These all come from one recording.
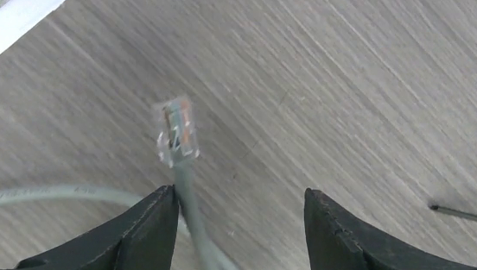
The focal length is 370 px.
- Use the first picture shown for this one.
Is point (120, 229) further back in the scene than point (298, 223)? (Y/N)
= N.
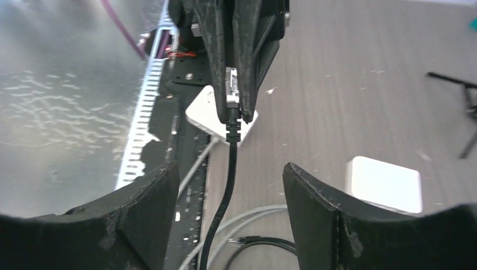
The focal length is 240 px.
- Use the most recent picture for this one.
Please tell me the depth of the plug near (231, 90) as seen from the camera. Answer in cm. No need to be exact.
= 15
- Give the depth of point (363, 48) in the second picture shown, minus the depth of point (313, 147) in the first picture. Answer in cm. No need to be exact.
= 31
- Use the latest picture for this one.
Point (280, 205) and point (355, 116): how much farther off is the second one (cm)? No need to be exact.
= 8
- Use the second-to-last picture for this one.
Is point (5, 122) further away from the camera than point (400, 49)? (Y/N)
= N.
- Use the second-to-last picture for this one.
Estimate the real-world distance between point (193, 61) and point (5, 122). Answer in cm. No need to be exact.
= 10
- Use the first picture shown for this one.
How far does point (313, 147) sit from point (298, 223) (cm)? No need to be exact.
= 4
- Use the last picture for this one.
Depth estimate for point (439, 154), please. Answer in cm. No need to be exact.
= 43
